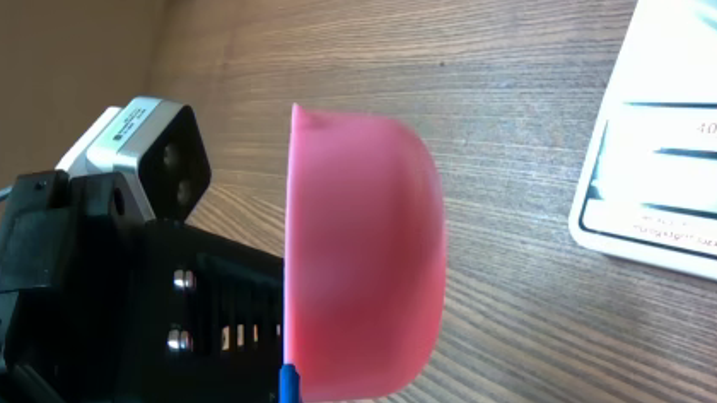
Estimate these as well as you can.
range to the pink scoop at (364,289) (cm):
11.3
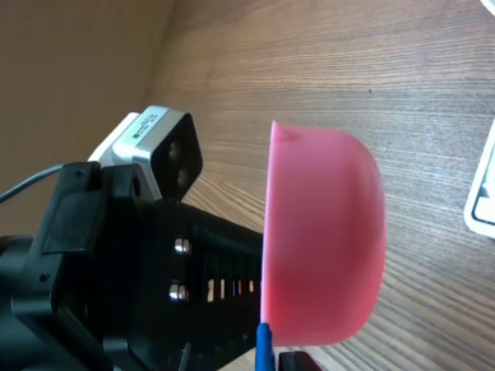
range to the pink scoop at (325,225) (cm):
11.1
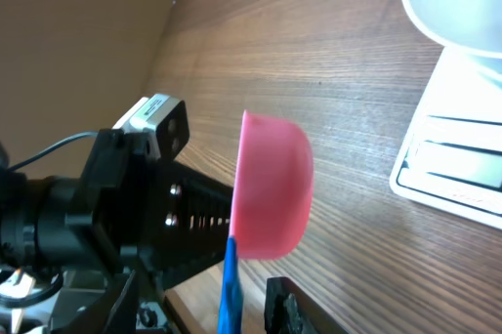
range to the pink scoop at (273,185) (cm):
13.0
